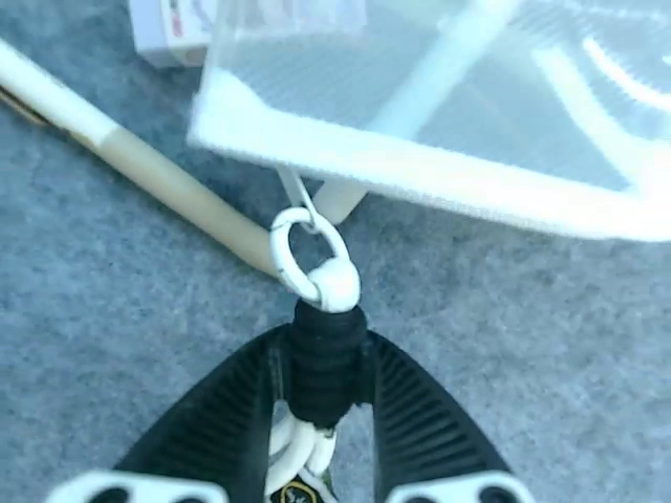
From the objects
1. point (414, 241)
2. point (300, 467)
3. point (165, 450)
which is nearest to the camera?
point (165, 450)

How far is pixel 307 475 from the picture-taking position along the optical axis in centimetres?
12.6

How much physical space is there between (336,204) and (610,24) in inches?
3.67

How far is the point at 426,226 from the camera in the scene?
0.469 feet

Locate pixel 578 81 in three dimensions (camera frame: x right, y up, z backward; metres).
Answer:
(0.066, 0.049, -0.136)

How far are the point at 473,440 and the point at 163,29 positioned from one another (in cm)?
12.1

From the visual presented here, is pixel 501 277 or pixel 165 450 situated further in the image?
pixel 501 277

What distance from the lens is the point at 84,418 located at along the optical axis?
0.491 feet

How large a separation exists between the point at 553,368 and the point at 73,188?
0.156 m

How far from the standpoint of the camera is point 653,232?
102 millimetres

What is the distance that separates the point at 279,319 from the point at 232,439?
61mm

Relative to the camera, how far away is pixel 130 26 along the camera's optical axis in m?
0.134

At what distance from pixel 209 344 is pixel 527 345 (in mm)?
100

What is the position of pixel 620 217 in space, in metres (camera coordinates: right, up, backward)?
(0.058, 0.007, -0.101)

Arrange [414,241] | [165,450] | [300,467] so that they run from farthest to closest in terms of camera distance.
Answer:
[414,241] > [300,467] > [165,450]

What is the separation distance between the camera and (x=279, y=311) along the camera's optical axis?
14.7cm

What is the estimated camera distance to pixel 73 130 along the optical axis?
0.130m

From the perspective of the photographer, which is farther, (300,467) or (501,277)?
(501,277)

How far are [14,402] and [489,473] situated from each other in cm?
14.7

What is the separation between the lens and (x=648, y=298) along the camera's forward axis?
0.147 meters

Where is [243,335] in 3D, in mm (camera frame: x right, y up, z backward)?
(-33, -26, -147)

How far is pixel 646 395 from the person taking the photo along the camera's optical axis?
152mm
